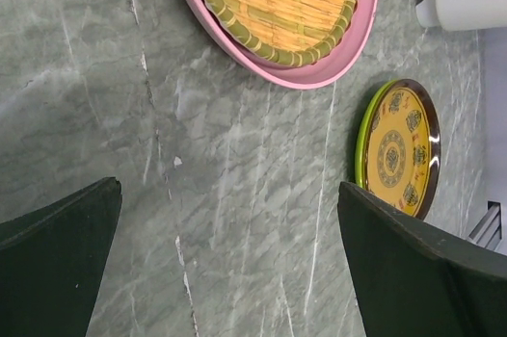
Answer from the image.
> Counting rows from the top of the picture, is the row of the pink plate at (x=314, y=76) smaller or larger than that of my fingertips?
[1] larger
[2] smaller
[2] smaller
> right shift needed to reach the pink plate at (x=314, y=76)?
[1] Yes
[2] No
[1] Yes
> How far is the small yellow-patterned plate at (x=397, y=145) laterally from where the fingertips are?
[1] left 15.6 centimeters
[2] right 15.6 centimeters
[2] right 15.6 centimeters
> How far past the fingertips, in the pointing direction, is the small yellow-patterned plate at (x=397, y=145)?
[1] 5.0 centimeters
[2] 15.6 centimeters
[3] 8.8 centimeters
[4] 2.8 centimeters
[2] 15.6 centimeters
